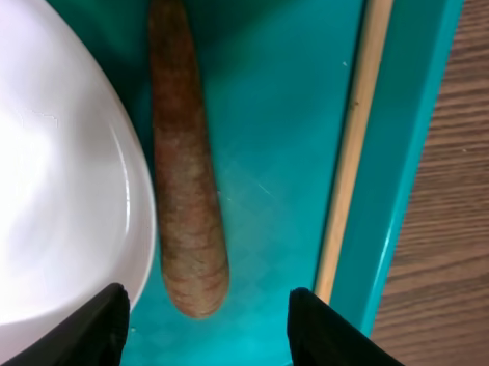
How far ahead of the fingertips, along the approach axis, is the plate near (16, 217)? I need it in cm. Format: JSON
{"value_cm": 4.5}
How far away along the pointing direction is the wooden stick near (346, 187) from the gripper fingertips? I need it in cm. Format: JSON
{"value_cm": 4.8}
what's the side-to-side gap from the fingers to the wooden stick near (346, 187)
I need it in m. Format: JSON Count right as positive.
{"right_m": 0.055}
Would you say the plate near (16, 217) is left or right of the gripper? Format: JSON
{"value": "left"}
